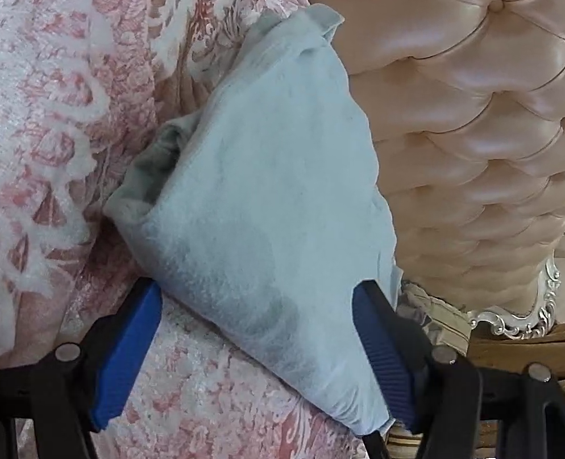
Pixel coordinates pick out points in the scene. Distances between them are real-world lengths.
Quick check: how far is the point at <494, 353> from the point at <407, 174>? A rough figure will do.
About 96 centimetres apart.
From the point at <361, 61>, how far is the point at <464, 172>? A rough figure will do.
My estimate is 26 centimetres.
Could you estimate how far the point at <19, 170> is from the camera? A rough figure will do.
Approximately 6 centimetres.
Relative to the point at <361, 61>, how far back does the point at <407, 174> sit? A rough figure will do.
Around 16 centimetres deeper.
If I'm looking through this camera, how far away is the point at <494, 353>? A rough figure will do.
I'd say 107 centimetres.
